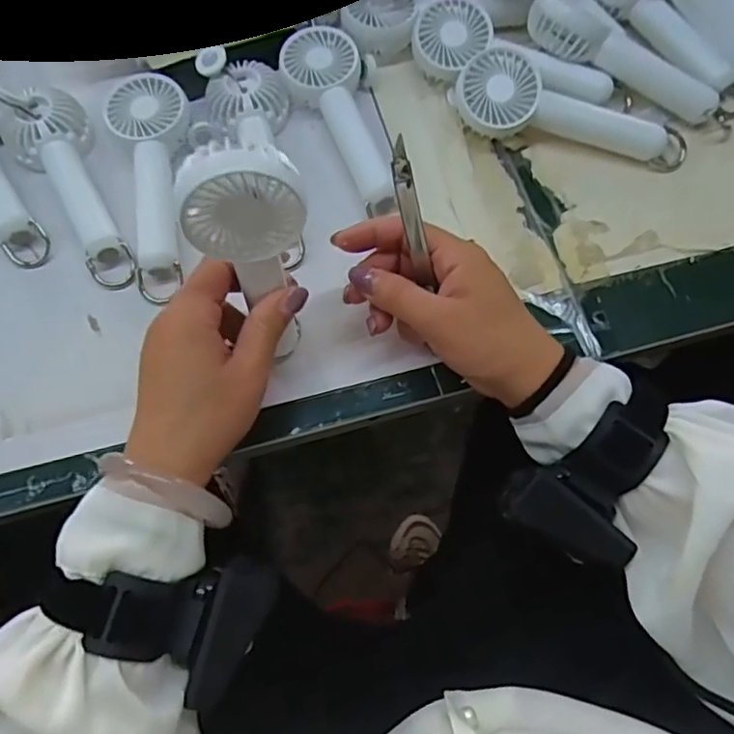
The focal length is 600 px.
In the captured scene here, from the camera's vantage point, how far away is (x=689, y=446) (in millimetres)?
291

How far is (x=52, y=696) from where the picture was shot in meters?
0.247

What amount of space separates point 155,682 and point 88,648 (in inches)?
1.41

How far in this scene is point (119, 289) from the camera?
39.7cm

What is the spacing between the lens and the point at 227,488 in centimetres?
100.2

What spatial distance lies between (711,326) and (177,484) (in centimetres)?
34.2

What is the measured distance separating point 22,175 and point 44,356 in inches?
5.32

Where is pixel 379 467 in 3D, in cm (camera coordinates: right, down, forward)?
(2.2, 18.6, 111.5)

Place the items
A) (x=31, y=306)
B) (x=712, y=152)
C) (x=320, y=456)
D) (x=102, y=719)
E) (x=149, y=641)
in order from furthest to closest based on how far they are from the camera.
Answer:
(x=320, y=456), (x=712, y=152), (x=31, y=306), (x=149, y=641), (x=102, y=719)

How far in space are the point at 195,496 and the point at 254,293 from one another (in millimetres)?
110

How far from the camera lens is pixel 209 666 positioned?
294 mm

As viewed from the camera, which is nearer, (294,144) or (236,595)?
(236,595)

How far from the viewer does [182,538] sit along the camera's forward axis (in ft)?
0.940

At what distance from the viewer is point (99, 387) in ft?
1.234

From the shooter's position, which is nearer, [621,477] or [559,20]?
[621,477]

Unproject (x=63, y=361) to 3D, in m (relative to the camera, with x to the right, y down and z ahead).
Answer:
(-0.192, -0.003, 0.382)

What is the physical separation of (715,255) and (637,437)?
7.04 inches

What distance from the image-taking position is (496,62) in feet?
1.372

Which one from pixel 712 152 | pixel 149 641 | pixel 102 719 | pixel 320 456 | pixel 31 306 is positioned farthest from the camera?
pixel 320 456

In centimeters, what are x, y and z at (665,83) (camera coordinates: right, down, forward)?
(22.0, -20.9, 44.5)

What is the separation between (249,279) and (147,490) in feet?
0.385

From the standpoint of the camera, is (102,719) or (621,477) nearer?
(102,719)

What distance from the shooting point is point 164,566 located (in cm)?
27.9
